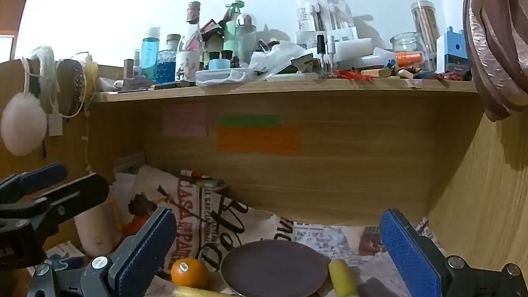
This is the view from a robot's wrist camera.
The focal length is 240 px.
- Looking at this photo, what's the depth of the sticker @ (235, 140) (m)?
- Approximately 0.578 m.
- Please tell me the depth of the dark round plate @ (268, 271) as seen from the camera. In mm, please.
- Close to 409 mm.
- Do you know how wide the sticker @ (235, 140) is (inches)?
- Best guess: 2.3 in.
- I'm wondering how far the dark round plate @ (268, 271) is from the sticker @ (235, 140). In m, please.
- ~0.314 m
